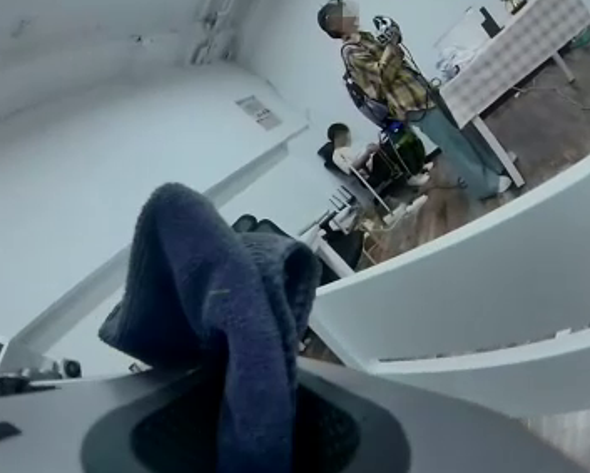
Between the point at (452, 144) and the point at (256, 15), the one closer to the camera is the point at (452, 144).
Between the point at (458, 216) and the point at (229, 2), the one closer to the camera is the point at (458, 216).
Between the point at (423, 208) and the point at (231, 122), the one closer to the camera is the point at (423, 208).
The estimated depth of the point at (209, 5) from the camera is 206 centimeters.
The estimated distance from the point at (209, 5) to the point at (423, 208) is 299 centimeters.
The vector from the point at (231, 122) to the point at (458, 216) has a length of 227 centimeters.
